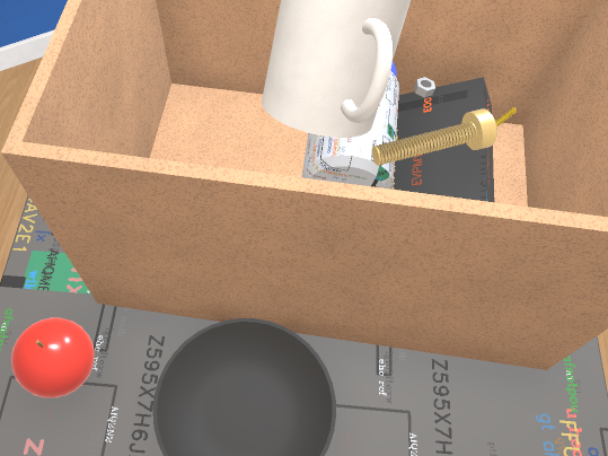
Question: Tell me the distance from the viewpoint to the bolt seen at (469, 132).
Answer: 48.1 cm.

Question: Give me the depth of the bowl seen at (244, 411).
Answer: 47.5 cm.

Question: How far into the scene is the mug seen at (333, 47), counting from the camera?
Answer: 40.2 cm.

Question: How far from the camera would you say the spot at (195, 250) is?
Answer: 39.8 cm.

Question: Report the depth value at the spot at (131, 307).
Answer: 51.2 cm.

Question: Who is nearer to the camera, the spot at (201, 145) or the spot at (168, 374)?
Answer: The spot at (168, 374).

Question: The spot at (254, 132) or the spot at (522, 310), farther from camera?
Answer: The spot at (254, 132).

